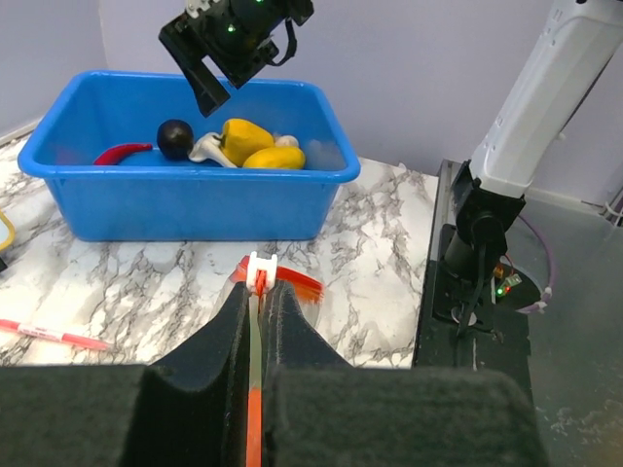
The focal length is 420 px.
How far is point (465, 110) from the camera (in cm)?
74.1
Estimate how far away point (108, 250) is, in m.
0.54
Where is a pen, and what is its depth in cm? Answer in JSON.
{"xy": [28, 330], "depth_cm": 42.6}
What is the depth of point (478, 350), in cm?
47.1
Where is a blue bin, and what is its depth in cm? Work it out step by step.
Position in the image: (151, 198)
Opposite edges: (18, 156), (355, 156)
Size in pixels = 355 - 18 = 337 px
Real size ≈ 38.8 cm
Depth = focal length * real size / size in pixels = 420 * 38.8 / 337 = 48.4 cm
